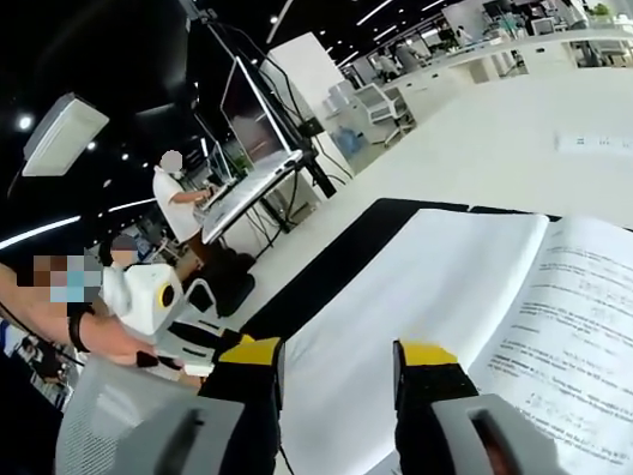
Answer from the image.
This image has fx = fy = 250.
If you measured from the camera, how much farther would pixel (308, 47) be than the blank page at (420, 289)? I need it in cm.
=> 351.0 cm
Find the depth of pixel (363, 360). I need it in cm.
=> 19.1 cm
ok so pixel (336, 114) and pixel (405, 412), which one is further away from the camera in this shot
=> pixel (336, 114)
which of pixel (451, 172) and pixel (481, 282) does the camera see from farther away
=> pixel (451, 172)
